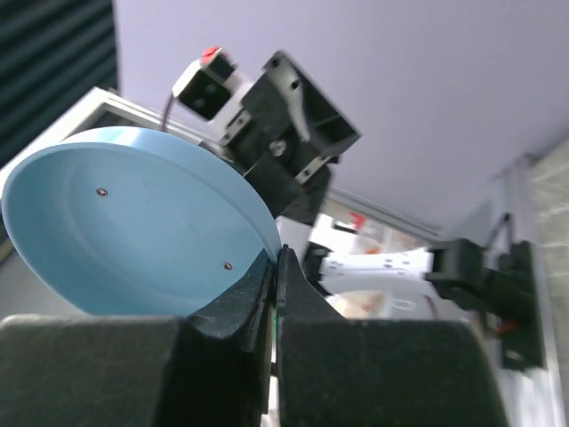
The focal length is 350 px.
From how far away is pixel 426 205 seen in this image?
0.851 metres

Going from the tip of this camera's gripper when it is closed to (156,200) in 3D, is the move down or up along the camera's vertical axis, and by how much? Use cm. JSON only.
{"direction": "up", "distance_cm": 2.3}

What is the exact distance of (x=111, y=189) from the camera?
0.469 feet

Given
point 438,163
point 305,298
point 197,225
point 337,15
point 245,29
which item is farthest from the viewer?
point 438,163

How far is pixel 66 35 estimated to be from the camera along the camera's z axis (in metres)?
2.099

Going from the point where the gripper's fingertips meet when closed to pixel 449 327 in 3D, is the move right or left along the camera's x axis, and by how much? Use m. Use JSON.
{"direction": "right", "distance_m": 0.021}

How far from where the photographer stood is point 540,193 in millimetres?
582

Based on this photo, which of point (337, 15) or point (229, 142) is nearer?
point (229, 142)

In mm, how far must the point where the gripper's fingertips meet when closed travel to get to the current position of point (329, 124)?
161

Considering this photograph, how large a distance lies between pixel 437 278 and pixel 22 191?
48.6cm

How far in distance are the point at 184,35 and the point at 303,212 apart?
0.500 metres

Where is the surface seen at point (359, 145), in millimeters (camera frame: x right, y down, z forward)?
(153, -147, 780)

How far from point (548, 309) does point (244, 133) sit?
468 mm

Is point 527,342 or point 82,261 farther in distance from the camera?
point 527,342

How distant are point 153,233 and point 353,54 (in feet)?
1.889

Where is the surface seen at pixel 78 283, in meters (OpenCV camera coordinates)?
(-0.100, 0.034, 0.163)

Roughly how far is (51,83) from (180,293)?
2.542 m

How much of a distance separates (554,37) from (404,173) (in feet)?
1.184

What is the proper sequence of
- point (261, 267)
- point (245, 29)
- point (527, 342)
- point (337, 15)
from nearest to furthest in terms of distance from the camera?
point (261, 267), point (527, 342), point (337, 15), point (245, 29)

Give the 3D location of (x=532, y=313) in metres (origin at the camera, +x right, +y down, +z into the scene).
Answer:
(0.341, 0.144, 0.488)

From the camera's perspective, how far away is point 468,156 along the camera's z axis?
2.314 feet

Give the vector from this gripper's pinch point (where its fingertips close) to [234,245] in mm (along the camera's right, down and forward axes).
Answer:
(-19, -4, 1)

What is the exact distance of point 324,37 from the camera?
24.28 inches

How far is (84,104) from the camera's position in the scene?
2.807 feet

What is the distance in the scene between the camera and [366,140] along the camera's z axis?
0.764 metres

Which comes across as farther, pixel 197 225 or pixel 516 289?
pixel 516 289

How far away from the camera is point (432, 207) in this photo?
0.853 metres
